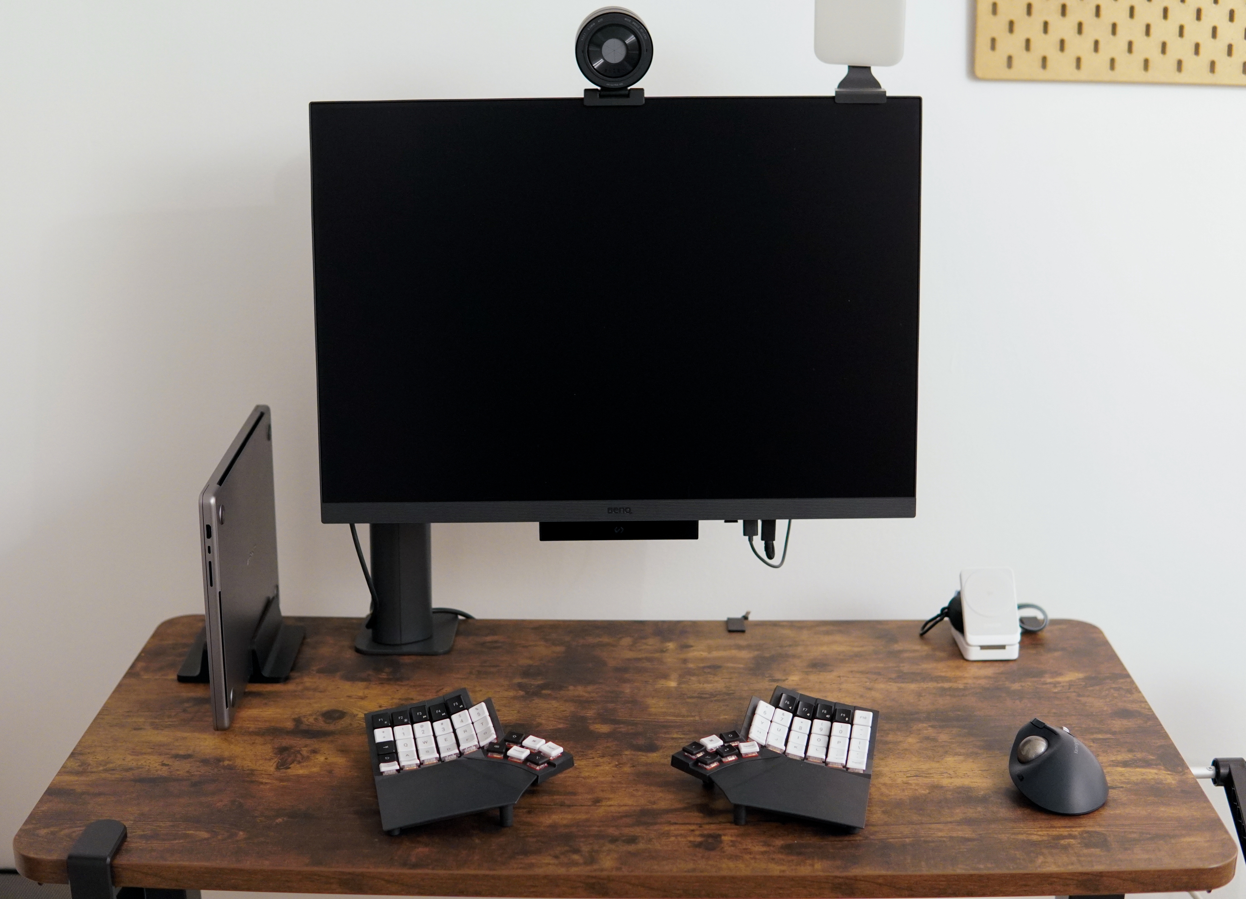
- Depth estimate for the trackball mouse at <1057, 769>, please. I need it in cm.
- Approx. 136.6cm.
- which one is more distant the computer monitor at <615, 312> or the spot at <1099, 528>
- The spot at <1099, 528>.
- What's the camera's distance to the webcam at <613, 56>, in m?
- Approx. 1.504m.
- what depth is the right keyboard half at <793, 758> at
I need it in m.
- Approx. 1.413m.
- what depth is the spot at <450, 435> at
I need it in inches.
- Approx. 61.5in.
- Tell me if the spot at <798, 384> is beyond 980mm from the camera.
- Yep.
